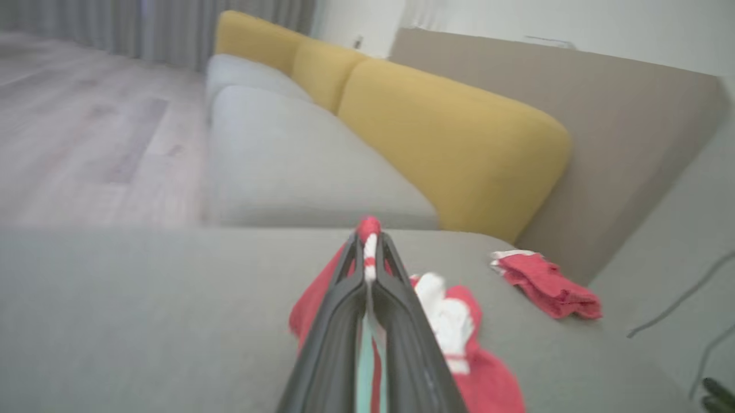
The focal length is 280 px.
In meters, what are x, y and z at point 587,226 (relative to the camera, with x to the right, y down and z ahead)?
(0.630, 0.025, 0.785)

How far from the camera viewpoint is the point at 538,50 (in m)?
0.921

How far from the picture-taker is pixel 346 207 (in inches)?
24.43

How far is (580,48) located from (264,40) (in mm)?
2185

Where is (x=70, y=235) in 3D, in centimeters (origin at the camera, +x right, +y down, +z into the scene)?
(-31.8, 1.8, 28.4)

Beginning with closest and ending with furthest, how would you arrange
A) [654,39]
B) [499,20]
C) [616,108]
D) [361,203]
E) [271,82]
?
[361,203], [616,108], [654,39], [499,20], [271,82]

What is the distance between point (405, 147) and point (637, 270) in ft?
2.951

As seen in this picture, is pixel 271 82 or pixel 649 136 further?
pixel 271 82

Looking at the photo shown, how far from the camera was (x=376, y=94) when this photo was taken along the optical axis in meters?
1.232

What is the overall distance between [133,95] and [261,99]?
1246 millimetres

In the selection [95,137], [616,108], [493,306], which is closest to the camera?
[493,306]

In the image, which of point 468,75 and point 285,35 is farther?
point 285,35

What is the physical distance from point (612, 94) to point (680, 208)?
44.3 centimetres

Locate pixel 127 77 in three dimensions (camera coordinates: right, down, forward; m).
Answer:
(-1.757, -1.033, 1.966)

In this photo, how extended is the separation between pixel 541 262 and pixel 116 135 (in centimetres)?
167.8

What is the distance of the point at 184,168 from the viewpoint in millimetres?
1170

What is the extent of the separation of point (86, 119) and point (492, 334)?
1.834 m

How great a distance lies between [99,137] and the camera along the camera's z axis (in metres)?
1.151

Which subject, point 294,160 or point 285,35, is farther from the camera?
point 285,35

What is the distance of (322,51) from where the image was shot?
5.979 feet

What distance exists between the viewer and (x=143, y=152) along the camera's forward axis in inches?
45.87

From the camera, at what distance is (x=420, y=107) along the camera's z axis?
0.973 meters

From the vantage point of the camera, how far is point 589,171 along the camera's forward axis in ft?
2.573
